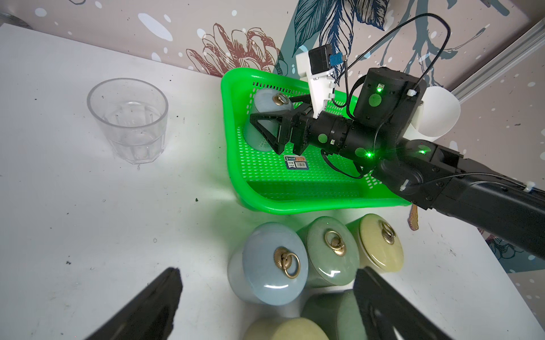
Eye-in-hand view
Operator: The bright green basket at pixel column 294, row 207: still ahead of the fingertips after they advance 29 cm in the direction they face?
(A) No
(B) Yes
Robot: (A)
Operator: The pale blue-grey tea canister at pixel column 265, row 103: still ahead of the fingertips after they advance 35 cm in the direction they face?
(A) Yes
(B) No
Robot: (B)
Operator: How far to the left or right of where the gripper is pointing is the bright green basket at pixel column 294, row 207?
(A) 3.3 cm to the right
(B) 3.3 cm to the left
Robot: (A)
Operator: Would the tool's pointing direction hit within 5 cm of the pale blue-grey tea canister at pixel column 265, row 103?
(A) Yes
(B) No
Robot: (A)
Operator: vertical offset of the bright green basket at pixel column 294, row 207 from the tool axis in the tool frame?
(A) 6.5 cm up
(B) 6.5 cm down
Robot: (B)
